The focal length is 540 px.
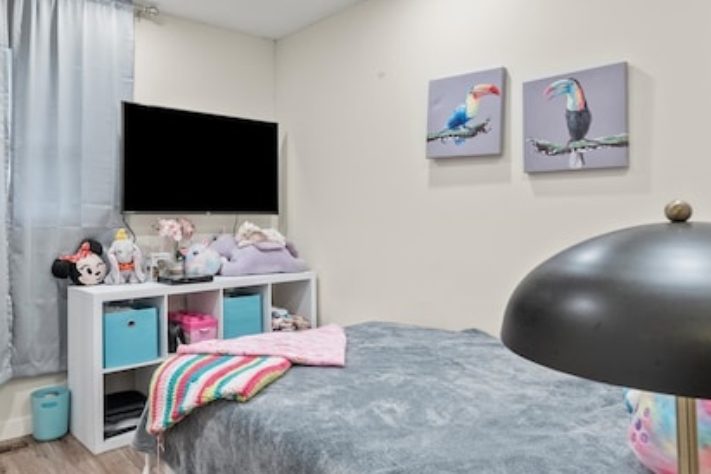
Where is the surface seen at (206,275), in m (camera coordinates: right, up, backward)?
(-0.87, -0.22, -3.01)

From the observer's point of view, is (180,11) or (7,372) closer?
(7,372)

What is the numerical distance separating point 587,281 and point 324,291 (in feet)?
10.4

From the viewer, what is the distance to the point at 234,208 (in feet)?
11.1

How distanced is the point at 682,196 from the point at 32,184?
9.69ft

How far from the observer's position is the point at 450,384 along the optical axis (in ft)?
6.09

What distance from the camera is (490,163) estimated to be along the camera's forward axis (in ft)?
8.86

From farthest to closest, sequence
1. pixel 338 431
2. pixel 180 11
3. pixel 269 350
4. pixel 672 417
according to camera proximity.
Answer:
pixel 180 11
pixel 269 350
pixel 338 431
pixel 672 417

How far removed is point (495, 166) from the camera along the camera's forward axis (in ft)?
8.79

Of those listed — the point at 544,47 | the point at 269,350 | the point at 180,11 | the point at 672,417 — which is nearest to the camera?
the point at 672,417

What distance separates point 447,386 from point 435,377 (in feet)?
0.31

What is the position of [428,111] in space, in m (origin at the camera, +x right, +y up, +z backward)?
(0.37, 0.67, -2.92)

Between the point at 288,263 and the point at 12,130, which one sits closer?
the point at 12,130

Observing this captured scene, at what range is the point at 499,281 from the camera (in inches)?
104

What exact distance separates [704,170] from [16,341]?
3.15 meters

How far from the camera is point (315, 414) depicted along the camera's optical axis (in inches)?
60.3

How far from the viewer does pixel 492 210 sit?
2684 mm

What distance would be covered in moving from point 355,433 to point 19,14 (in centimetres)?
269

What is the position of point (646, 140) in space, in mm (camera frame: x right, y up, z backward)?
(1099, 372, -2226)

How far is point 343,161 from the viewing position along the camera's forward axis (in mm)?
3409

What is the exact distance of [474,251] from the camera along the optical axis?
2.75 m

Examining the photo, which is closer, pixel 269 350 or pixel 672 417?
pixel 672 417

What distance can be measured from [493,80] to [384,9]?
0.91 metres
